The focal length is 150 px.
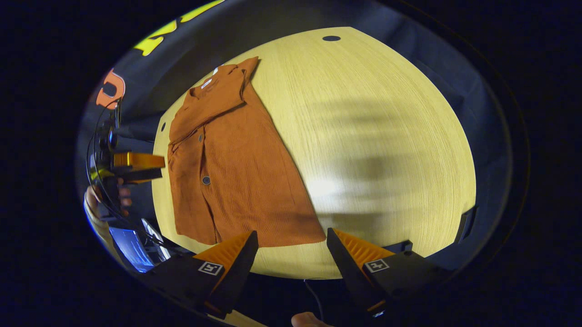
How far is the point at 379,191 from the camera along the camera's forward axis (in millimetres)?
184

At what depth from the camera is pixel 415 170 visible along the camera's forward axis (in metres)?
0.165

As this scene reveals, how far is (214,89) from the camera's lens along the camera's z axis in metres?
0.356

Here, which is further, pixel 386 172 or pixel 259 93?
pixel 259 93

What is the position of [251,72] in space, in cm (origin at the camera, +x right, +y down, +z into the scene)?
(-10.9, -29.0, 30.4)

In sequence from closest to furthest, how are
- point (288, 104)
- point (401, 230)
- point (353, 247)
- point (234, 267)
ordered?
point (234, 267) → point (353, 247) → point (401, 230) → point (288, 104)

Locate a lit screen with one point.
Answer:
(132, 247)

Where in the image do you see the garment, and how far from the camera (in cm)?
(227,163), 28.3 cm

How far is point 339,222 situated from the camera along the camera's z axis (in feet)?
0.656

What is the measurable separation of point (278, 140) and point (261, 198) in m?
0.119

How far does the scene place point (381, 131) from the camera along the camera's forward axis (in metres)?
0.193

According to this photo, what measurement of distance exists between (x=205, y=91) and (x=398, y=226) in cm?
68.1

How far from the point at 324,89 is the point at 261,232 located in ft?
1.064

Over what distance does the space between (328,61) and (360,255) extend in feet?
1.273

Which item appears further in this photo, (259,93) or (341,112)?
(259,93)

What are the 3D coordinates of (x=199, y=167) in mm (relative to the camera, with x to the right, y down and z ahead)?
(-220, 2, 298)

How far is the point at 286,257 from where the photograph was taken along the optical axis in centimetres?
22.2

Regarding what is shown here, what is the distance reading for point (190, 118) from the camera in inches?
14.69

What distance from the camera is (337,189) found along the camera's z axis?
0.209 m
